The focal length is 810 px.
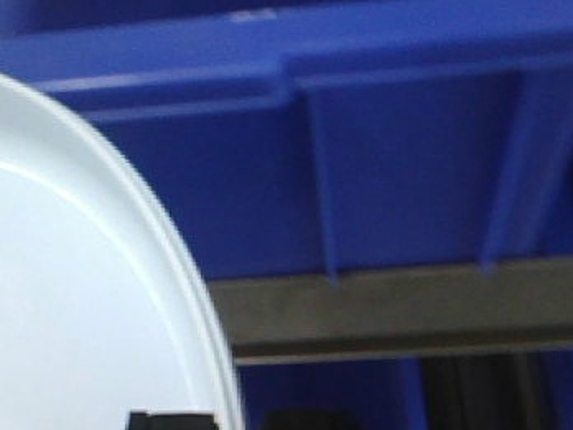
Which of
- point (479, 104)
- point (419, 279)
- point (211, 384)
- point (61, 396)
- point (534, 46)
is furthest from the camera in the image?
point (419, 279)

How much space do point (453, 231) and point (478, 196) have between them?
0.085 feet

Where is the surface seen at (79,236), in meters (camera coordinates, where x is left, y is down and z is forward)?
(0.037, 0.004, 0.145)

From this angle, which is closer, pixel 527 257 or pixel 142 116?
pixel 142 116

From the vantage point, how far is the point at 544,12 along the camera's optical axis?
23.7cm

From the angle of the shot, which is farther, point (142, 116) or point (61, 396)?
point (142, 116)

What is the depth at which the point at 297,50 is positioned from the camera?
23.6cm

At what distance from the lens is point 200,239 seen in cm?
33.4

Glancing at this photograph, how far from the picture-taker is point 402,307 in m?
0.39

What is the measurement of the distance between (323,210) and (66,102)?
110 mm

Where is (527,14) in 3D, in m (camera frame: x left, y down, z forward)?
(-0.067, -0.056, 0.236)

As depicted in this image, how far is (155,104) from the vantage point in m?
0.24

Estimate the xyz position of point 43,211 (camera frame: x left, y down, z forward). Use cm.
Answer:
(4.5, -0.1, 14.9)

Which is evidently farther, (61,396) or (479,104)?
(479,104)

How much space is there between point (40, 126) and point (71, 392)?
4.7 cm

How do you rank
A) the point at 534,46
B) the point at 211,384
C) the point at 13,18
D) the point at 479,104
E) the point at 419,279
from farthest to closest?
the point at 13,18 → the point at 419,279 → the point at 479,104 → the point at 534,46 → the point at 211,384

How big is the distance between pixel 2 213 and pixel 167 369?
0.05 meters

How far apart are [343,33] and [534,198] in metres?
0.13

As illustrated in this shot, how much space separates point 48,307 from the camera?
146 mm

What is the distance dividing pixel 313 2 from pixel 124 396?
40.9 cm

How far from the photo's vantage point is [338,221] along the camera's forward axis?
326mm

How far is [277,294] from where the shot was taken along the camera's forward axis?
1.269 feet

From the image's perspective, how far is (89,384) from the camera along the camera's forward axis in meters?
0.14
